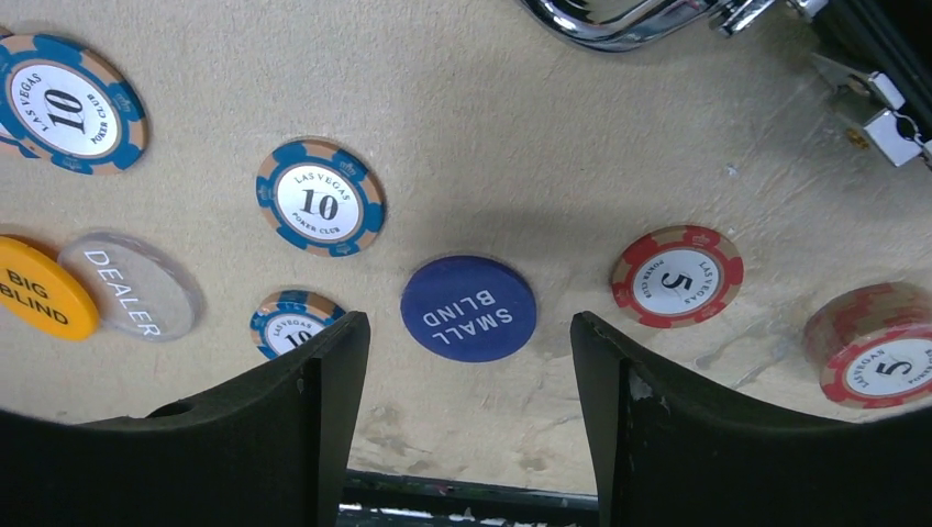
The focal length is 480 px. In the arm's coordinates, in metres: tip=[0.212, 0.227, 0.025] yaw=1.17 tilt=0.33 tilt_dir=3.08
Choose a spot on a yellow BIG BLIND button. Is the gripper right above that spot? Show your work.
Yellow BIG BLIND button: pixel (43, 295)
Spot straight below the gripper: (474, 293)
Error right in the image ≈ -0.162 m
Error up in the image ≈ -0.011 m
Image right, in the arm's axes = (cos(yaw), sin(yaw)) = (cos(1.17), sin(1.17)) = (0.390, 0.921)
Image up, in the arm's axes = (-sin(yaw), cos(yaw)) = (-0.921, 0.390)
Move = error right * image right + error up * image up = -0.162 * (0.390, 0.921) + (-0.011) * (-0.921, 0.390) = (-0.053, -0.153) m
Target = tip + move = (0.212, 0.227) + (-0.053, -0.153) = (0.159, 0.074) m
Length of the move = sqrt((-0.053)^2 + (-0.153)^2) = 0.162 m
Lined up (within 0.02 m)? 0.162 >= 0.02, so no
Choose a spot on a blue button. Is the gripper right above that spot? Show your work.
Blue button: pixel (467, 296)
Spot straight below the gripper: (474, 293)
Error right in the image ≈ -0.002 m
Error up in the image ≈ -0.002 m
Image right, in the arm's axes = (cos(yaw), sin(yaw)) = (cos(1.17), sin(1.17)) = (0.390, 0.921)
Image up, in the arm's axes = (-sin(yaw), cos(yaw)) = (-0.921, 0.390)
Move = error right * image right + error up * image up = -0.002 * (0.390, 0.921) + (-0.002) * (-0.921, 0.390) = (0.001, -0.003) m
Target = tip + move = (0.212, 0.227) + (0.001, -0.003) = (0.213, 0.224) m
Length of the move = sqrt(0.001^2 + (-0.003)^2) = 0.003 m
Lined up (within 0.02 m)? 0.003 < 0.02, so yes
